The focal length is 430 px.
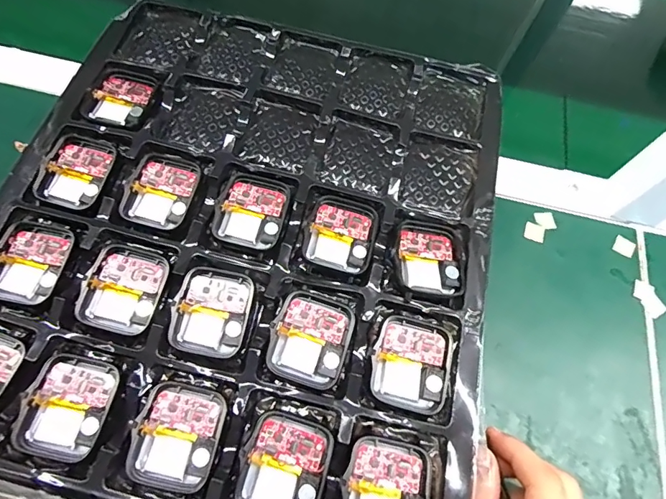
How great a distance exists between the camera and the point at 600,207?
0.38m

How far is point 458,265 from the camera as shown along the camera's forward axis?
23.7 cm

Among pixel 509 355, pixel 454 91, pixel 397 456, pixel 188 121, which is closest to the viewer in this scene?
pixel 397 456

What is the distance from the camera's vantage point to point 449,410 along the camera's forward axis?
0.21 metres

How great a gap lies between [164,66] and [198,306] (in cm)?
16.5

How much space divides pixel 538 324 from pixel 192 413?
0.26 m

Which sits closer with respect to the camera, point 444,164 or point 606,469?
point 444,164

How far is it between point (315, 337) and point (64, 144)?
7.11 inches

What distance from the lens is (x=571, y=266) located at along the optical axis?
1.194ft

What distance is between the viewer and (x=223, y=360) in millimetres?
212

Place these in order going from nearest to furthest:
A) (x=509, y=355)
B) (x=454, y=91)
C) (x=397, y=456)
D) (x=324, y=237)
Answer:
(x=397, y=456) < (x=324, y=237) < (x=454, y=91) < (x=509, y=355)

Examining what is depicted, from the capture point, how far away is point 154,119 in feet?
0.84

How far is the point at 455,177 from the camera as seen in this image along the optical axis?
0.875 ft

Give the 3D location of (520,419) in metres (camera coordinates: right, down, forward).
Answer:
(0.130, 0.118, 0.310)

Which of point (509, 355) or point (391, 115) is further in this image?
point (509, 355)

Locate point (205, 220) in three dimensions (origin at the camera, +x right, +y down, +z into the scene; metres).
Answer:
(-0.070, -0.016, 0.234)

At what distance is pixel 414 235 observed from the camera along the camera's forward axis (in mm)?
242

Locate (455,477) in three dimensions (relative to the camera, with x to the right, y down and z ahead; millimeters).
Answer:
(54, 100, 196)

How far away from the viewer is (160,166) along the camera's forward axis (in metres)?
0.24

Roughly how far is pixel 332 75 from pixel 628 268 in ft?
0.95

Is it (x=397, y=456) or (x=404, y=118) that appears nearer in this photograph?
(x=397, y=456)

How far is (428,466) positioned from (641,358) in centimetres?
23.6

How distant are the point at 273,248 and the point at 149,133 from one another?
0.10 m
